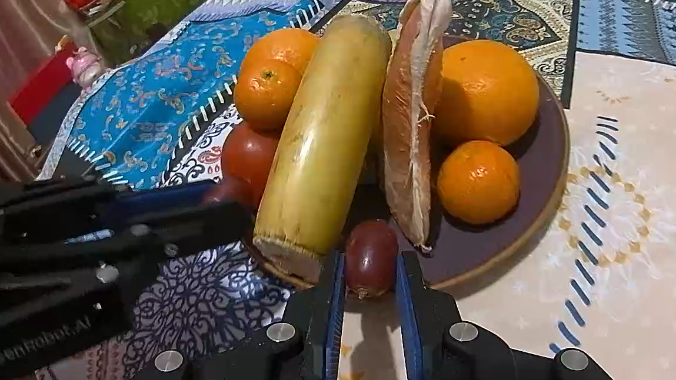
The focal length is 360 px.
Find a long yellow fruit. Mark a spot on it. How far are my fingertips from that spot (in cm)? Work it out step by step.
Where the fingertips would meet: at (369, 275), depth ≈ 12.9 cm
Long yellow fruit: at (335, 107), depth ≈ 13.6 cm
Ahead = object depth - fingertip depth = 13.6 - 12.9 = 0.7 cm
Right of the fingertips ≈ -1.3 cm
Down from the fingertips ≈ -6.2 cm
Total distance = √(ahead² + right² + down²) = √(0.7² + (-1.3)² + (-6.2)²) = 6.4 cm
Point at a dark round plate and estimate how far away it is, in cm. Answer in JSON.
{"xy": [466, 251], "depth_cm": 14.4}
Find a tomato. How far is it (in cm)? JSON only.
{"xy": [247, 155], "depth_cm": 16.6}
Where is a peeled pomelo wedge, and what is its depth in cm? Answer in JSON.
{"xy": [413, 76], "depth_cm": 12.4}
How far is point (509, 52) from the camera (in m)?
0.165
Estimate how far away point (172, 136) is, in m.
0.270
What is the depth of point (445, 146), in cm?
17.9
